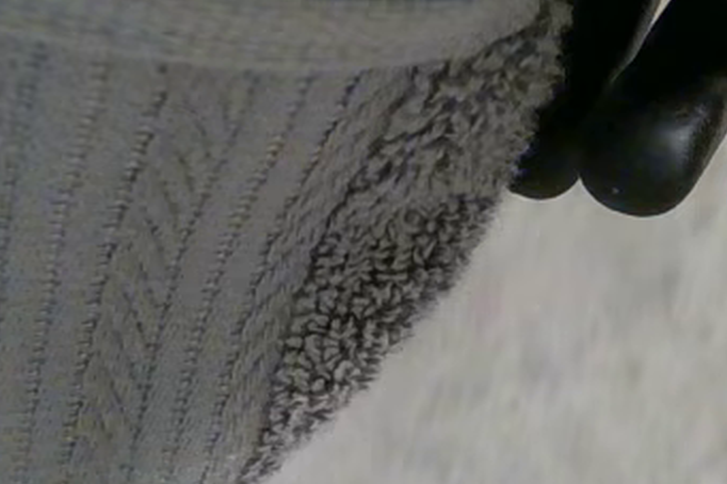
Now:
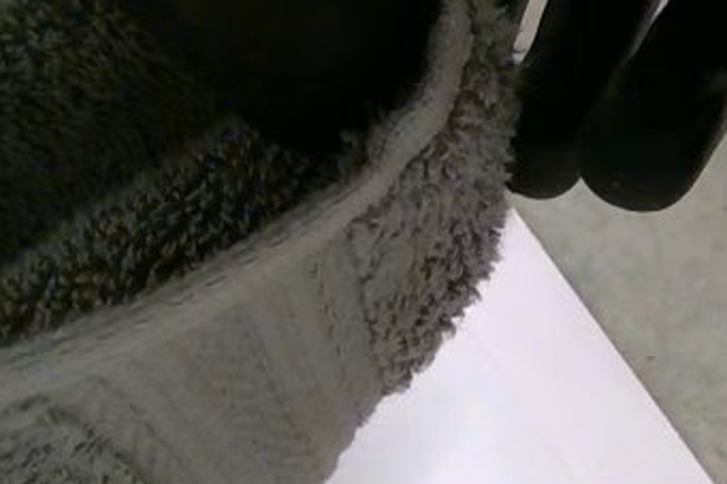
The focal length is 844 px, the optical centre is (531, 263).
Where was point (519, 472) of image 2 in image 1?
out of view
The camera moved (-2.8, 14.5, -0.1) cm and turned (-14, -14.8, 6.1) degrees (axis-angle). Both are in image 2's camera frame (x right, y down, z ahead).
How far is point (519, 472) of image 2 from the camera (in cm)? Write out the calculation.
In image 1: out of view, so can't triangulate
Estimated depth ≈ 47.8 cm
